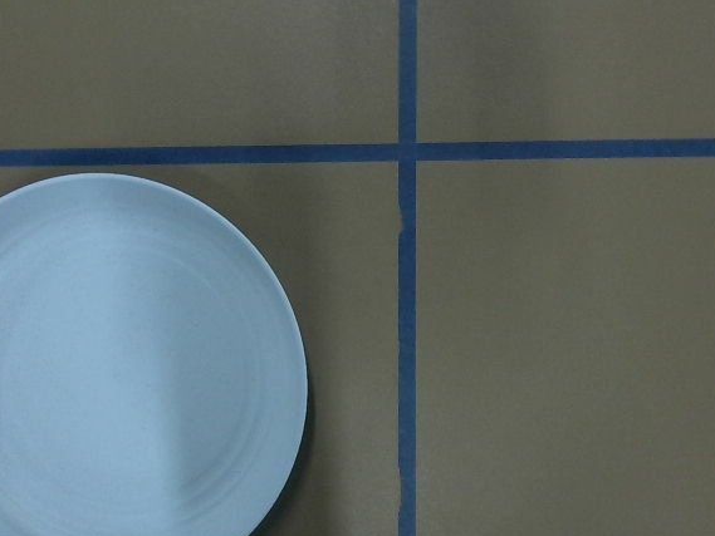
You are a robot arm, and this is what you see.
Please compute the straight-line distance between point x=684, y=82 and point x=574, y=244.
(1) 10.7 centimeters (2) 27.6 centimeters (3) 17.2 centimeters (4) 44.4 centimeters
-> 1
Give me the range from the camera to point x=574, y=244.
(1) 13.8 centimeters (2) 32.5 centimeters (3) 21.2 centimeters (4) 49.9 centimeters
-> 2
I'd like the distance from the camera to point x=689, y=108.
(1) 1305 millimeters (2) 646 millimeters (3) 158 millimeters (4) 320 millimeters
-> 4
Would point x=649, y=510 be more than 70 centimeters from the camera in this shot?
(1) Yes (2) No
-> 2
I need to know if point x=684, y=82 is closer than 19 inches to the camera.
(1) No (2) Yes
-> 2
